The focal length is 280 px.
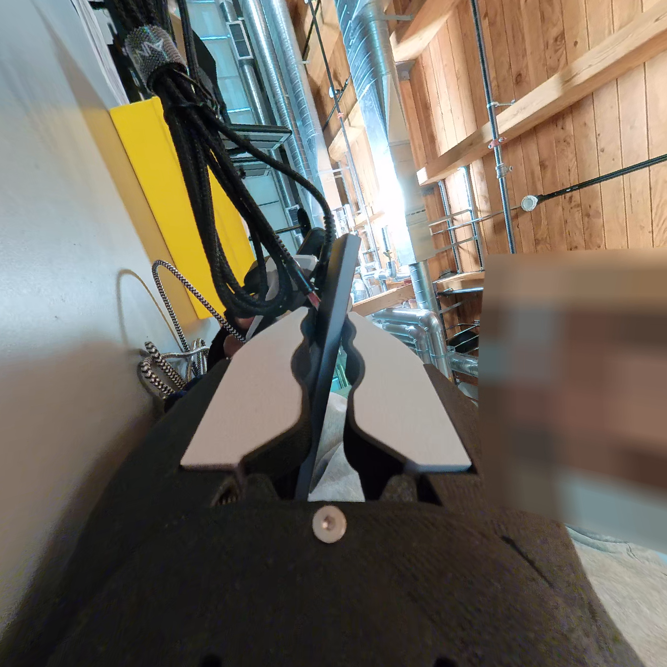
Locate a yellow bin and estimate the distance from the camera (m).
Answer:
(162, 202), 0.359 m

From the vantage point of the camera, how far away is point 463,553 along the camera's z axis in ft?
0.152

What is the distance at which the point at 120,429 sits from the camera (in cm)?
10.2

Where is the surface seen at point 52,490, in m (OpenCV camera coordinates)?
(-0.066, 0.037, 0.065)

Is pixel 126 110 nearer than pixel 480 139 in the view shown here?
Yes

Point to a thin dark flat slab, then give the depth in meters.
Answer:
[341,285], 0.123 meters

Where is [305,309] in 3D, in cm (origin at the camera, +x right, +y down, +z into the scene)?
(-1.2, -1.0, 12.3)

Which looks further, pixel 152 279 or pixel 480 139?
pixel 480 139

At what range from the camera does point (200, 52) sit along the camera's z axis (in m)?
2.009

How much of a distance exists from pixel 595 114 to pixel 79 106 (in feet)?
9.661

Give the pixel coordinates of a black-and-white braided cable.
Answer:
[166,368]

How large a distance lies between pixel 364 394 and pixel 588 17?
3121mm

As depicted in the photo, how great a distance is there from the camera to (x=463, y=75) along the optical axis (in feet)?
8.654

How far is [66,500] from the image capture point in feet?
0.223

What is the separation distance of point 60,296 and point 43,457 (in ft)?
0.195

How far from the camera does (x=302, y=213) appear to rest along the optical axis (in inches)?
133.62

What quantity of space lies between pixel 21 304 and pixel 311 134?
18.125 feet

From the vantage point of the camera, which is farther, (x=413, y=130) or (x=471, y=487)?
(x=413, y=130)

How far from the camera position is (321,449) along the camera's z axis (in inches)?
14.61

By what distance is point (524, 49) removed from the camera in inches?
84.59
